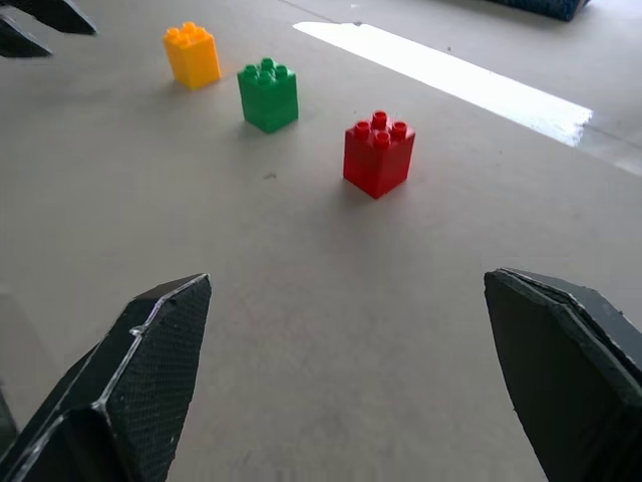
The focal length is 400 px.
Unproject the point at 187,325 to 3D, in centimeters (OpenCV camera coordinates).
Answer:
(-2.8, 1.8, 8.5)

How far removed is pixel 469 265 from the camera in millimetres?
210

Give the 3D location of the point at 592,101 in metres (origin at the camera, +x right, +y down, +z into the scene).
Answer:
(0.213, -0.108, 0.300)

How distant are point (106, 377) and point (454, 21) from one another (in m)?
0.452

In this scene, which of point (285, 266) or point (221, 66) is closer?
point (285, 266)

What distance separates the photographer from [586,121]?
28.6 cm

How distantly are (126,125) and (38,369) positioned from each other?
0.630 feet

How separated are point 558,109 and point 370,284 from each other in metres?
0.218

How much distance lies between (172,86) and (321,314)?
0.824ft

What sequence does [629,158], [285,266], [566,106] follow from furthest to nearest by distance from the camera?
1. [566,106]
2. [629,158]
3. [285,266]

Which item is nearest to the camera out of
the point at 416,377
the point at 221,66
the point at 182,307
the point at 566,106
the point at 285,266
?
the point at 182,307

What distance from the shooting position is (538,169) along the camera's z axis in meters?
0.256

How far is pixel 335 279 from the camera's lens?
206 mm

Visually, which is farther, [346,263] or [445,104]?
[445,104]

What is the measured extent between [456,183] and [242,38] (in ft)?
0.881

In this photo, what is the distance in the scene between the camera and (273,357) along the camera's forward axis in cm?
18.0

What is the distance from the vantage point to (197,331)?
9.1 cm

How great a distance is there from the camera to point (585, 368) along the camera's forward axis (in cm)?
6.2

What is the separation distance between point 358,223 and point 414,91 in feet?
0.494

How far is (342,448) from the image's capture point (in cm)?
15.6

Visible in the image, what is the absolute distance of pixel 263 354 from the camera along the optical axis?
0.182m

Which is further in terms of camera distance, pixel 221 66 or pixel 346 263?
pixel 221 66

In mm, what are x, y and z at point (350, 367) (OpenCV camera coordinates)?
(15, 56, 177)
